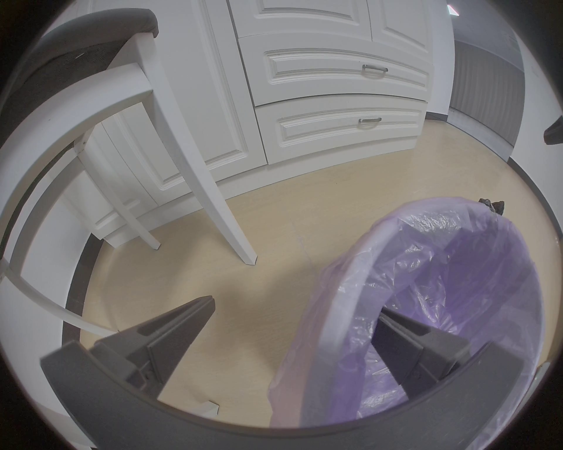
Operator: Camera distance of point (x=198, y=351), in cm? Just the number.
Robot: 23.1
Operator: Give me the range from the camera to point (x=144, y=257). Give it in cm. Just the number.
Robot: 41.8
Operator: What's the range from the camera to point (x=175, y=295), in cm? Just the number.
Robot: 31.9
Operator: Tell me: point (x=325, y=233) or point (x=371, y=150), which is nearer the camera?
Robot: point (x=325, y=233)
Operator: Depth estimate for point (x=146, y=212), please. Give it in cm. Just the number.
Robot: 43.9
